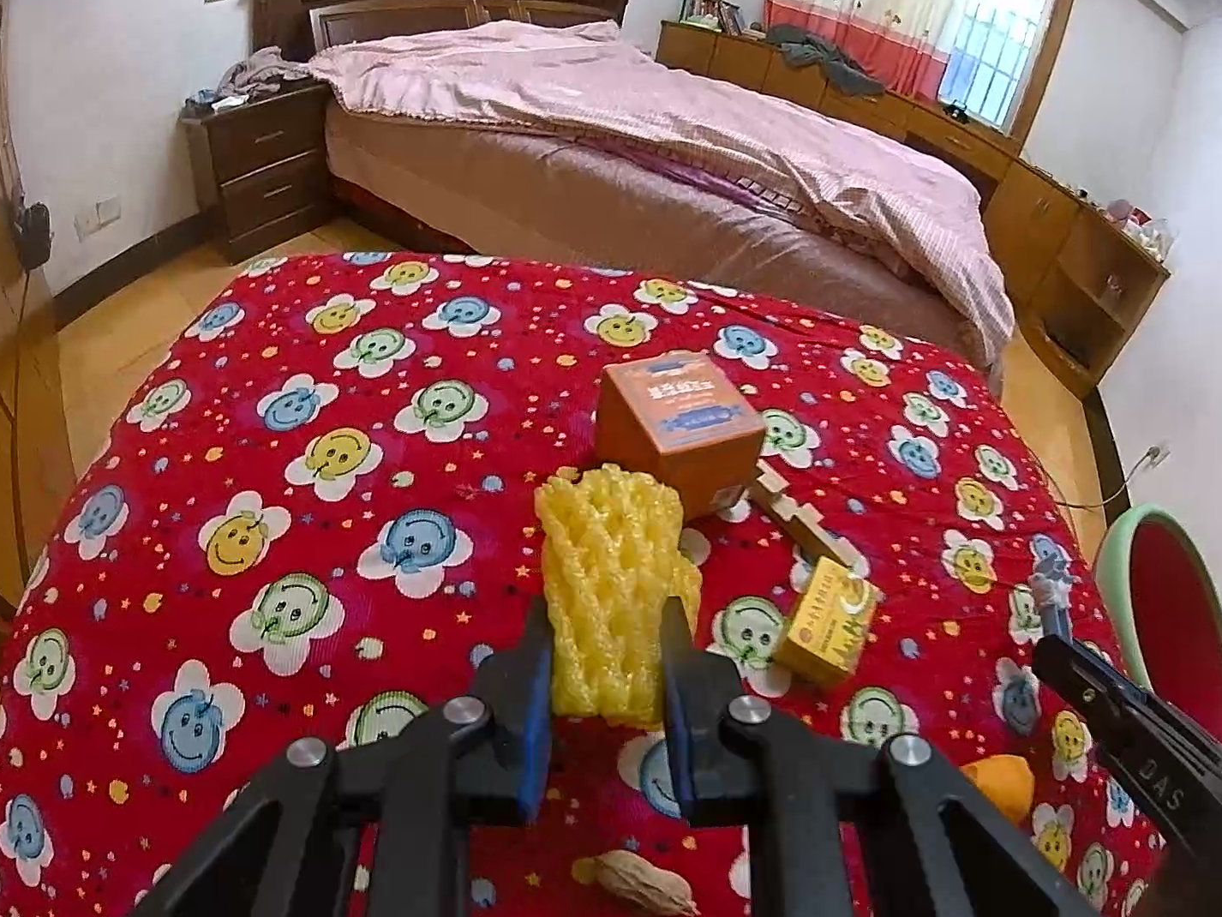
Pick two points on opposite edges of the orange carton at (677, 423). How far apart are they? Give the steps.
Real span ≈ 6.7 cm
Edge pixels: (603, 371), (752, 476)
Span in pixels = √((752 − 603)² + (476 − 371)²) = 182 px
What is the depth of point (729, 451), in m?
0.176
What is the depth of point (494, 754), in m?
0.070
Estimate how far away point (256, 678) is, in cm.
13.2
